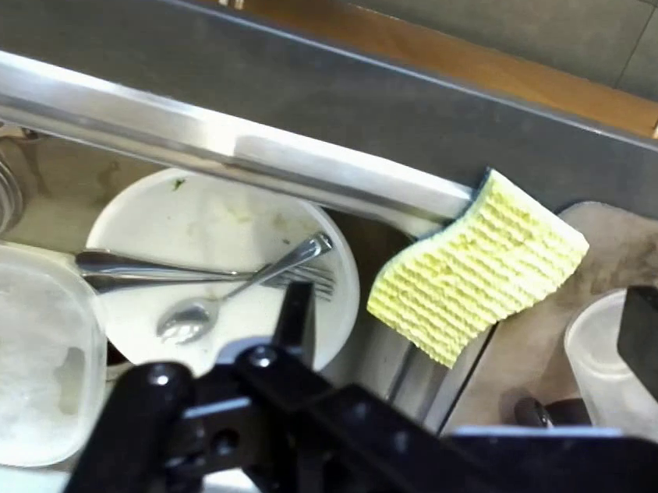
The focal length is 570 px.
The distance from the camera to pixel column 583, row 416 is 366 millimetres.
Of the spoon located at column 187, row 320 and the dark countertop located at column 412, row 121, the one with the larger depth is the spoon.
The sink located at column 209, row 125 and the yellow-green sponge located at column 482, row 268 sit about 163 millimetres from each other.
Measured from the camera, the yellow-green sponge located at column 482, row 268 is 309 millimetres away.
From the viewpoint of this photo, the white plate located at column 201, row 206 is 446 millimetres away.
